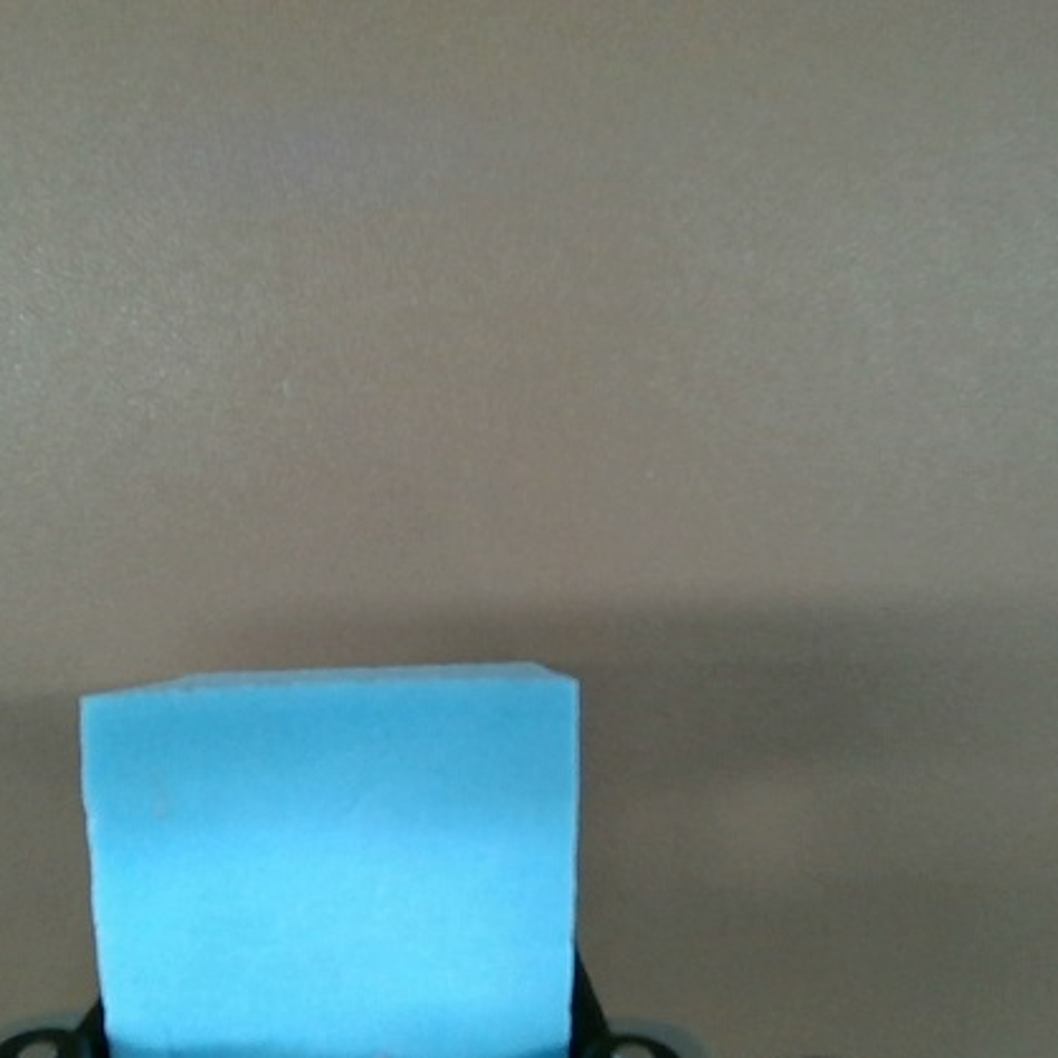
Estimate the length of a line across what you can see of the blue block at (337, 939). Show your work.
Physical size ≈ 5.2 cm
Edge pixels: (97, 948), (570, 932)
Apparent size = √((570 − 97)² + (948 − 932)²) = 473 px
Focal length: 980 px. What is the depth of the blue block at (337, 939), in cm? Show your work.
Distance = focal length × physical size / apparent size = 980 × 5.2 / 473 = 10.8 cm
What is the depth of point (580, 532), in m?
0.169
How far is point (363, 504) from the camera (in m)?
0.166
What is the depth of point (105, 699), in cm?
10.4
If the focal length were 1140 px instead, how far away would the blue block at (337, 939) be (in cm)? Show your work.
Distance = focal length × physical size / apparent size = 1140 × 5.2 / 473 = 12.5 cm
